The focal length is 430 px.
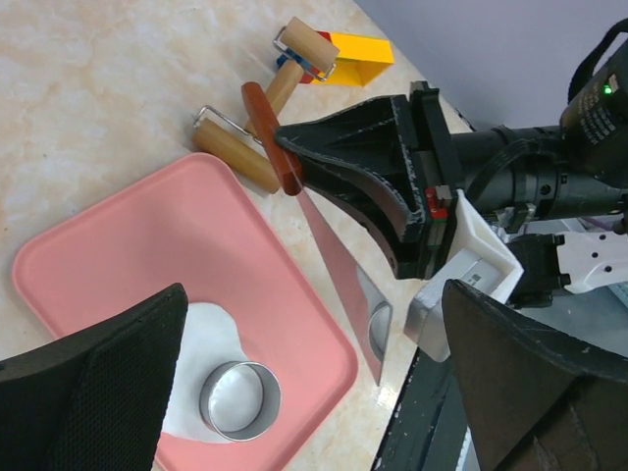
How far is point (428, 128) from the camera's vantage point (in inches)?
9.26

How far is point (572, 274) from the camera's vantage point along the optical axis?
1.547 feet

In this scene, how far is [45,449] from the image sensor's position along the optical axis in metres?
0.070

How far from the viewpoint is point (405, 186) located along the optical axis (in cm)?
22.9

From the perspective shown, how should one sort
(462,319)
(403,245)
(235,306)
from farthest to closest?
(235,306)
(403,245)
(462,319)

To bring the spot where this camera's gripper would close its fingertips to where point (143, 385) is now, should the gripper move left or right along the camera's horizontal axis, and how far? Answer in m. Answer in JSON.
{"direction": "left", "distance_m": 0.045}

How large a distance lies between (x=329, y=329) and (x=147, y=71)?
1.120 ft

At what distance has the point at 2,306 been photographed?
0.336m

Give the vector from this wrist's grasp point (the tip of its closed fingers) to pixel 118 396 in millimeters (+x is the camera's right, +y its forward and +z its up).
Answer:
(-45, -53, -17)

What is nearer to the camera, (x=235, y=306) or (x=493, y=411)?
(x=493, y=411)

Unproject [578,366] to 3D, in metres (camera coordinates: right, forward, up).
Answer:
(0.047, 0.075, -0.023)

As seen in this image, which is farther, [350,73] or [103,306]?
[350,73]

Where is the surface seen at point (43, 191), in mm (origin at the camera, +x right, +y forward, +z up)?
(-236, 369, 38)

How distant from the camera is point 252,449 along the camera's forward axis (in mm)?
412

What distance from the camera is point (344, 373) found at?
48.4 centimetres

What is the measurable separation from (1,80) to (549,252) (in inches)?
23.07

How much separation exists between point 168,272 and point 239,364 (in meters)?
0.111

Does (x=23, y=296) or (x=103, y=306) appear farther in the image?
(x=103, y=306)

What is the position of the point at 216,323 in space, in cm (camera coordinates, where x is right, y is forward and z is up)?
(-9.5, 41.3, -8.5)

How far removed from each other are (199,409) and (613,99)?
0.389 metres

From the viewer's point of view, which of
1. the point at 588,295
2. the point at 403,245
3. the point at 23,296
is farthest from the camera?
the point at 588,295

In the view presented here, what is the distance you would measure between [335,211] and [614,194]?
1.060 feet

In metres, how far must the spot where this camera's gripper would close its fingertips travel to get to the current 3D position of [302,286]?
0.330

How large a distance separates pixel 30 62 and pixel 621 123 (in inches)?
18.07

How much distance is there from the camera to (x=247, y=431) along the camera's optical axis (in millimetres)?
406

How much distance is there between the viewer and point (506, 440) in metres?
0.098

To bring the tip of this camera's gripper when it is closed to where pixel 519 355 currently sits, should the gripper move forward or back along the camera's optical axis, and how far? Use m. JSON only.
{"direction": "back", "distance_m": 0.058}
